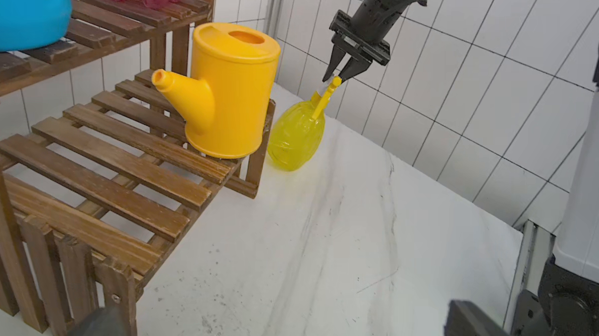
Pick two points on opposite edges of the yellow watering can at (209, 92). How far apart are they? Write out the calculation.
True span ~ 13.4 cm
Endpoints: (198, 149), (224, 23)
Apparent span = sqrt((224 - 198)**2 + (149 - 23)**2) = 129 px
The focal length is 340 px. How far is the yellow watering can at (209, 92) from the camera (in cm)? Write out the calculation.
Depth = focal length * true span / apparent span = 340 * 13.4 / 129 = 35.3 cm
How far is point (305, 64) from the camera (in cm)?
88.9
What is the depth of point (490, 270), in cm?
54.0
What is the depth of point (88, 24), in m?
0.300
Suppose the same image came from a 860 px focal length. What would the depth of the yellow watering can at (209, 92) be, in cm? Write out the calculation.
Depth = focal length * true span / apparent span = 860 * 13.4 / 129 = 89.3 cm
